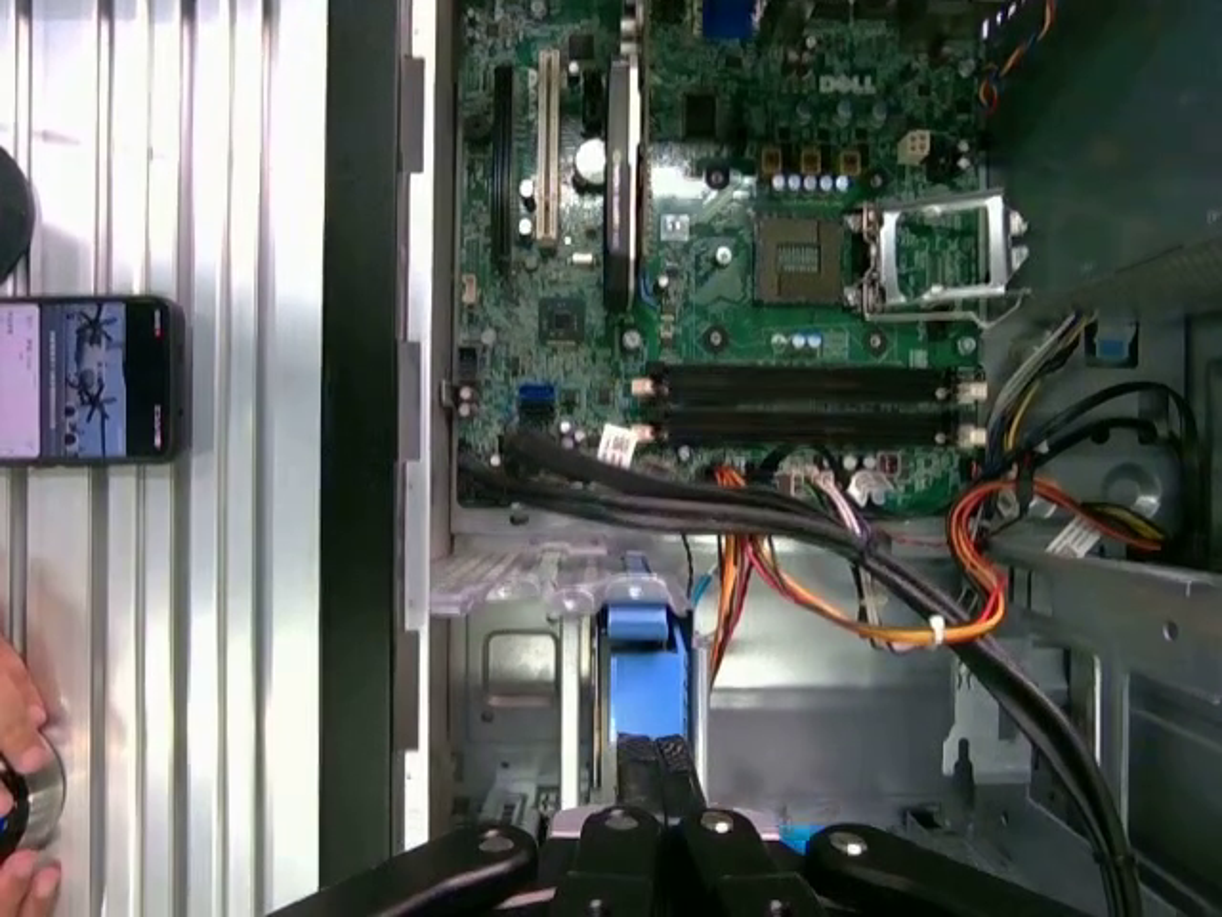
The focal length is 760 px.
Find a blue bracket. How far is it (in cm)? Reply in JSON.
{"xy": [652, 648], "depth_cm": 21.1}
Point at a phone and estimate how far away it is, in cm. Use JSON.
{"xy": [90, 363], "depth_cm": 34.9}
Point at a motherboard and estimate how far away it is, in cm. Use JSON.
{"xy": [680, 163], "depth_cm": 35.1}
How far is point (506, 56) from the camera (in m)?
0.349
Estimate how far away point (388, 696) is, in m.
0.192
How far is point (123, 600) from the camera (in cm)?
36.2
